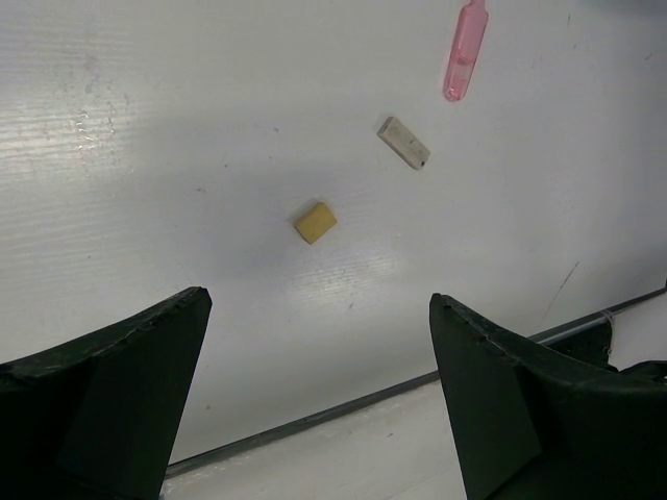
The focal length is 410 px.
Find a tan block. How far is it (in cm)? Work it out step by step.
Pixel: (318, 221)
Endpoints: (301, 235), (329, 211)
Apparent span = sqrt((329 - 301)^2 + (235 - 211)^2) = 37 px
Actual span ≈ 3.3 cm
Distance = focal length * actual span / apparent span = 410 * 3.3 / 37 = 36.6 cm
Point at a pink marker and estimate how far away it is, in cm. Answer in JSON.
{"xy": [473, 18], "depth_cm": 37.2}
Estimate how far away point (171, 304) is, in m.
0.12
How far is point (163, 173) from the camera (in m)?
0.31
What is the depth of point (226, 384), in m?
0.37
